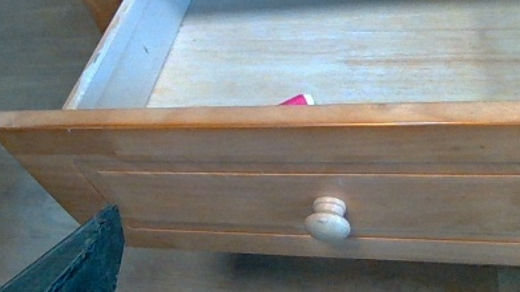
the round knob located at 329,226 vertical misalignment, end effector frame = 13.2 cm down
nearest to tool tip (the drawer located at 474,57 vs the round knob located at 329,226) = round knob
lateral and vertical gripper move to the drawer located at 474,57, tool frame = 13.2 cm right, 10.2 cm down
